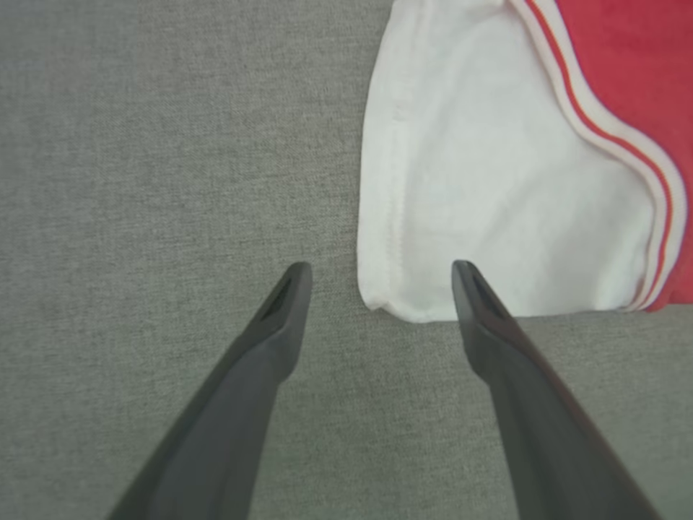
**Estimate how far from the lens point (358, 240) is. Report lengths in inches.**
5.1 in.

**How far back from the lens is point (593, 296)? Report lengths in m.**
0.130 m.

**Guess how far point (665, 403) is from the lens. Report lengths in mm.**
135 mm.

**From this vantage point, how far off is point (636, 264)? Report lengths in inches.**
5.1 in.

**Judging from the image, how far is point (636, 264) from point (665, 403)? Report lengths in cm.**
6.0 cm.

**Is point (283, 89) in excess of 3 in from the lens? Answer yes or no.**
Yes.

